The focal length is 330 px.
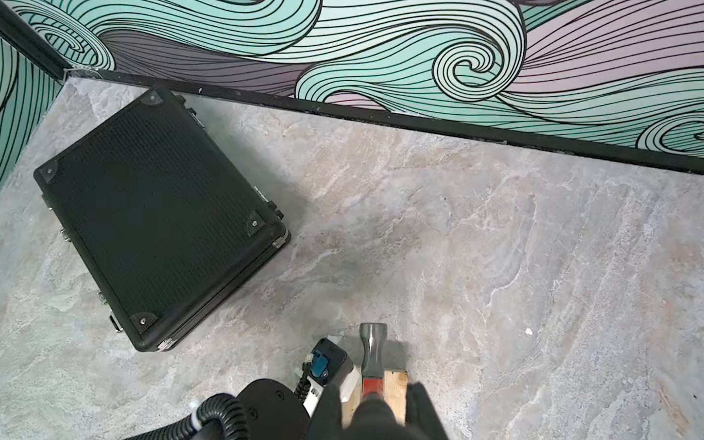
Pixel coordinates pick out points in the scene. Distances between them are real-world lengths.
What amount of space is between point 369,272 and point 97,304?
14.74 inches

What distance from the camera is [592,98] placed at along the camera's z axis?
44.2 cm

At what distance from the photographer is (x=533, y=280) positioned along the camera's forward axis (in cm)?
42.7

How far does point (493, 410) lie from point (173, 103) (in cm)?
57.4

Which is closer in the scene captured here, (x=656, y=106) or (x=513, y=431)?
(x=513, y=431)

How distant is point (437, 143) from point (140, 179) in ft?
1.39

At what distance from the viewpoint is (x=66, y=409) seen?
423 millimetres

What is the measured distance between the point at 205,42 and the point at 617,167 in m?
0.65

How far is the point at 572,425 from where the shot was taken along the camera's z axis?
37.1 cm

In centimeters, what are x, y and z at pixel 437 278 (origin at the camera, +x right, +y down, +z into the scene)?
(11.7, 7.4, 43.7)

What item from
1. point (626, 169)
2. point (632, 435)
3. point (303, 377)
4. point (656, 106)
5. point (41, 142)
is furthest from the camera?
point (41, 142)

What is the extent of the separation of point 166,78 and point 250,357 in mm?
495

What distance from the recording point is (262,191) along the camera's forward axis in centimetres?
50.0

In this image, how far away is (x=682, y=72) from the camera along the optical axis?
14.77 inches

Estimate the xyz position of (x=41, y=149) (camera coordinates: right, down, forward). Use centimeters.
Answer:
(-50.4, -10.6, 55.7)

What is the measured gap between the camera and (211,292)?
406 mm

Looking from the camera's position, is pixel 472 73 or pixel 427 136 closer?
pixel 472 73

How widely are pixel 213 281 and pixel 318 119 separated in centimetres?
28.0

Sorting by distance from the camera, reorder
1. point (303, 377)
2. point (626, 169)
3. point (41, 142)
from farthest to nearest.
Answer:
1. point (41, 142)
2. point (626, 169)
3. point (303, 377)

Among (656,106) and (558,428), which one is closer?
(558,428)

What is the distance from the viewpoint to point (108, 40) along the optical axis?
566mm

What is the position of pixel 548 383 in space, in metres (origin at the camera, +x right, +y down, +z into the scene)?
(0.239, 0.185, 0.387)

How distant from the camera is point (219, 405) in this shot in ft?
0.56
